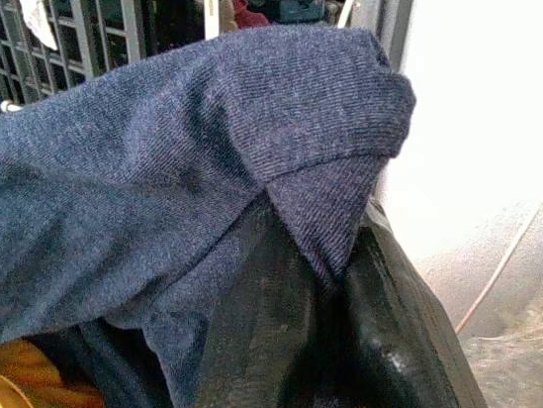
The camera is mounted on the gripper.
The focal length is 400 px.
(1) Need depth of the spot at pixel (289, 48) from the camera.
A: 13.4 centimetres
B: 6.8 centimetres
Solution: B
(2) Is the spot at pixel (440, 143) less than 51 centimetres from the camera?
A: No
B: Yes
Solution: A
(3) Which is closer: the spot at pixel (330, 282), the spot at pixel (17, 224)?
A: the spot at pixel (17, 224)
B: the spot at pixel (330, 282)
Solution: B
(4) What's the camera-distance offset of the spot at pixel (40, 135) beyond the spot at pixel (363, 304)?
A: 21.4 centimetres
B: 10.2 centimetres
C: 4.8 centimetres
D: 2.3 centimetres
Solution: D
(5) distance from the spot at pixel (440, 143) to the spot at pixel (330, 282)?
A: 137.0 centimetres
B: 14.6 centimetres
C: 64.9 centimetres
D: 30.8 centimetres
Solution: C
